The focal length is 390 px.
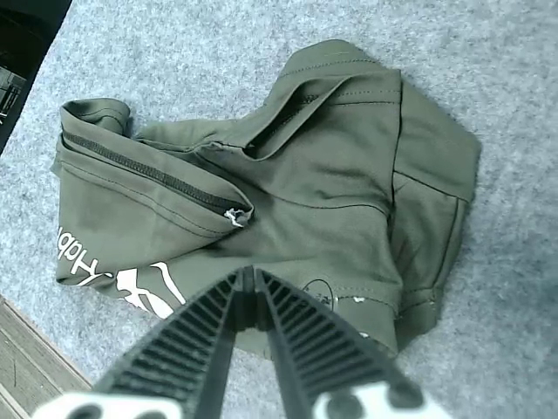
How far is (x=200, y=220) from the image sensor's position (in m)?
0.233

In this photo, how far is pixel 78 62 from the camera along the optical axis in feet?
1.106

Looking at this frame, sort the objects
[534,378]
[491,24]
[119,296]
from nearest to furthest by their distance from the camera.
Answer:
1. [534,378]
2. [491,24]
3. [119,296]

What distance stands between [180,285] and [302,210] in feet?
0.283

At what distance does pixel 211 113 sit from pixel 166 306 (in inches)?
5.32

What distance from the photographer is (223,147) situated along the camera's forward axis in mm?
242

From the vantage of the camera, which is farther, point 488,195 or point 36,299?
point 36,299

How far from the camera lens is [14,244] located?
33.4 centimetres

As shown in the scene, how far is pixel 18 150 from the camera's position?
35.0 centimetres

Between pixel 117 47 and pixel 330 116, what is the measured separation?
0.200 metres

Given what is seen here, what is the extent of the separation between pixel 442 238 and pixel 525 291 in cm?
4.6

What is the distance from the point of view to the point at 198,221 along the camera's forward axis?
0.233m

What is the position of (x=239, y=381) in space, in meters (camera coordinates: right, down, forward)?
(-0.023, 0.105, 0.243)

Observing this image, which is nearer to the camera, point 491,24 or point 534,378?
point 534,378

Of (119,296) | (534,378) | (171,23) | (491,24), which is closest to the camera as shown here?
(534,378)

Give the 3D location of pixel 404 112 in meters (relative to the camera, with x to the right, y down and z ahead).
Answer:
(0.070, -0.054, 0.218)

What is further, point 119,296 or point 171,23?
point 171,23

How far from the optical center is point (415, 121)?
216 mm

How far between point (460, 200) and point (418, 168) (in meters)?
0.026

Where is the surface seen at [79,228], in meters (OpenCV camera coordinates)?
(-0.138, 0.012, 0.276)

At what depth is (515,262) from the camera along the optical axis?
0.651ft

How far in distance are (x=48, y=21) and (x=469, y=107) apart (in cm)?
72.7

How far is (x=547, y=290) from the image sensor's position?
19.2cm
